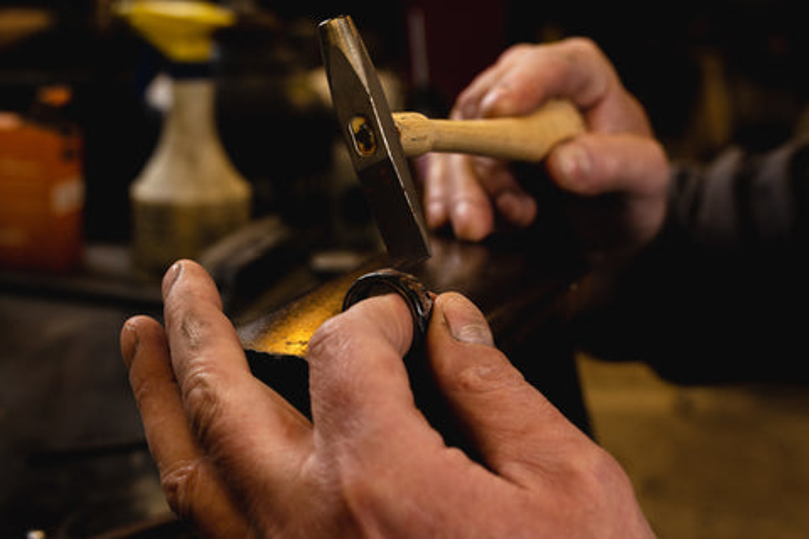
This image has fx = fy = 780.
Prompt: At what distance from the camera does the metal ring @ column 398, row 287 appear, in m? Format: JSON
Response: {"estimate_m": 0.218}

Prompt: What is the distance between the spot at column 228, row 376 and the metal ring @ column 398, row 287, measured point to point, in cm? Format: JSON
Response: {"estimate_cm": 5.2}

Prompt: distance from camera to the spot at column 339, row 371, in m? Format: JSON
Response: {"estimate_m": 0.189}

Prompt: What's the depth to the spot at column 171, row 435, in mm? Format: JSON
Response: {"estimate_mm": 211}

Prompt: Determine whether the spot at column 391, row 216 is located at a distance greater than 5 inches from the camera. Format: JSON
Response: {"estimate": true}

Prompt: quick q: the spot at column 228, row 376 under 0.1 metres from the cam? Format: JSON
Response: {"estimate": false}

